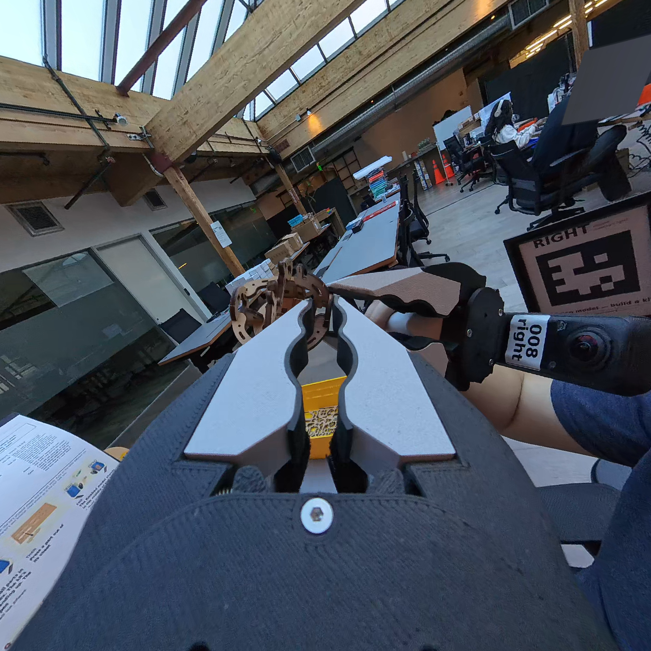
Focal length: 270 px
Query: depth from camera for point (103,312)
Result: 4.12m
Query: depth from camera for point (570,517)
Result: 0.49m
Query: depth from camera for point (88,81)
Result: 3.56m
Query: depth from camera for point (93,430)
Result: 4.13m
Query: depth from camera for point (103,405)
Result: 3.78m
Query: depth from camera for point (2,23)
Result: 2.82m
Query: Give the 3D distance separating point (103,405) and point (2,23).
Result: 4.35m
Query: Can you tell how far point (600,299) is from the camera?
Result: 0.63m
